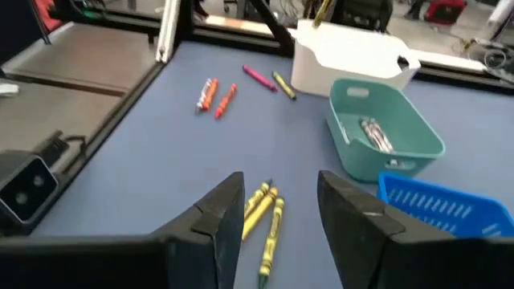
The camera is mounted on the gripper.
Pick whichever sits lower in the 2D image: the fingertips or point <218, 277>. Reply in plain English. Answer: Point <218, 277> is lower in the 2D image.
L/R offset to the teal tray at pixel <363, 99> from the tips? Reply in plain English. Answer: For the teal tray: 15.2 centimetres to the right.
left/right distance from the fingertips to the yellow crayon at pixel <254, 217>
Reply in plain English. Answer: Approximately 1.2 centimetres to the left.
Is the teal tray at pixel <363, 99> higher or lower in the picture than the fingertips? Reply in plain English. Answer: The teal tray at pixel <363, 99> is higher in the picture.
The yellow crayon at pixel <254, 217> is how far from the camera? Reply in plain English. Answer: That's 24.4 centimetres.
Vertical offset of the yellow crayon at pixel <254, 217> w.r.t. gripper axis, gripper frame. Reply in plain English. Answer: Just 9.5 centimetres down.
